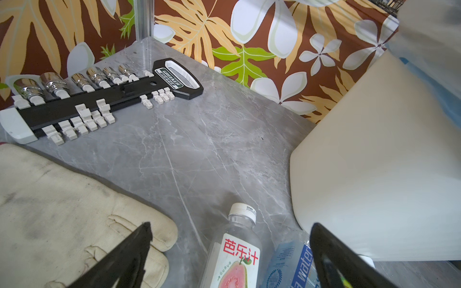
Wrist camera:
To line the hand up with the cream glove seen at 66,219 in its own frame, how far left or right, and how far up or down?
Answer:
180 mm to the left, 63 mm down
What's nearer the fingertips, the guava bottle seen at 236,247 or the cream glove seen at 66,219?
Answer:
guava bottle
